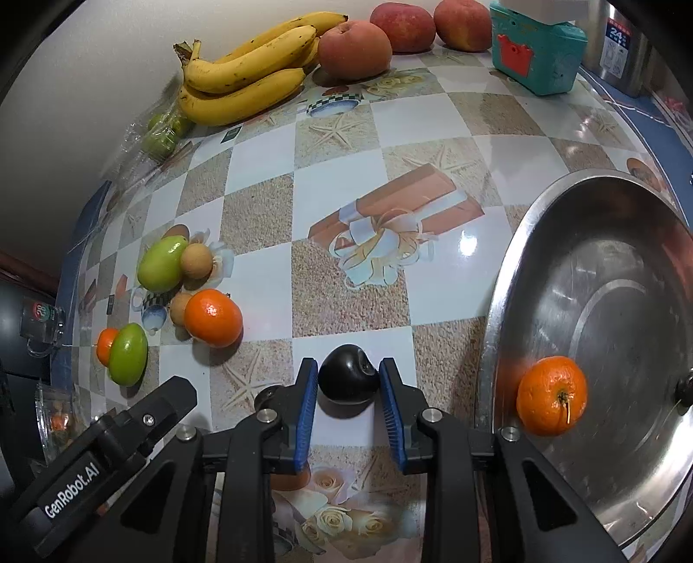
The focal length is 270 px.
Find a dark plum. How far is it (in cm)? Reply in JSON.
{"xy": [349, 378], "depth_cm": 11.6}
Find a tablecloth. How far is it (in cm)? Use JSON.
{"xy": [260, 186], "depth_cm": 19.0}
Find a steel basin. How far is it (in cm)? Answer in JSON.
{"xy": [511, 277], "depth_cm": 9.5}
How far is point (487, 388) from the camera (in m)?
0.088
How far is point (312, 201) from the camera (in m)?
0.171
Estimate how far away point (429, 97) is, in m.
0.169
